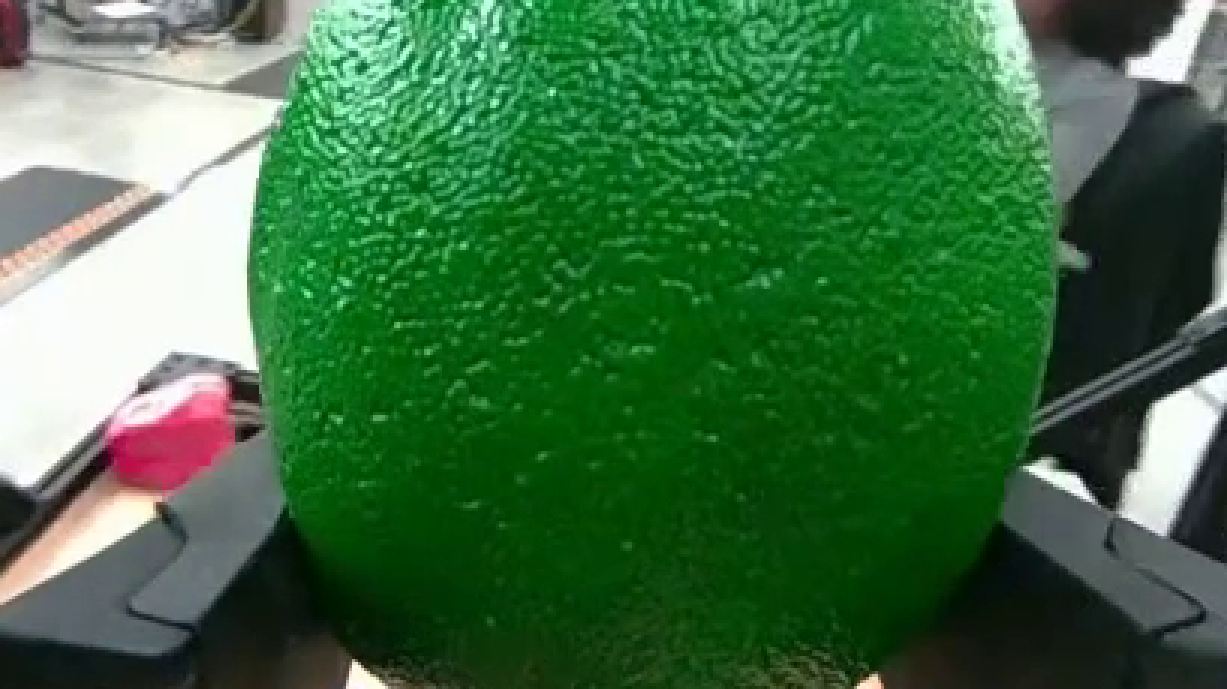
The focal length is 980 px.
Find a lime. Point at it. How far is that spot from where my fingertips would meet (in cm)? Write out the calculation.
Where the fingertips would meet: pixel (620, 440), depth ≈ 11.0 cm
Lime: pixel (660, 248), depth ≈ 6.3 cm
Forward = object depth - fingertip depth = 6.3 - 11.0 = -4.7 cm
Right of the fingertips ≈ -0.2 cm
Down from the fingertips ≈ -2.0 cm
Distance = sqrt(forward^2 + right^2 + down^2) = sqrt((-4.7)^2 + (-0.2)^2 + (-2.0)^2) = 5.1 cm
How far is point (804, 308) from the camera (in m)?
0.063
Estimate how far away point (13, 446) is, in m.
2.043
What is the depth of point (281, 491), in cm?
7.7
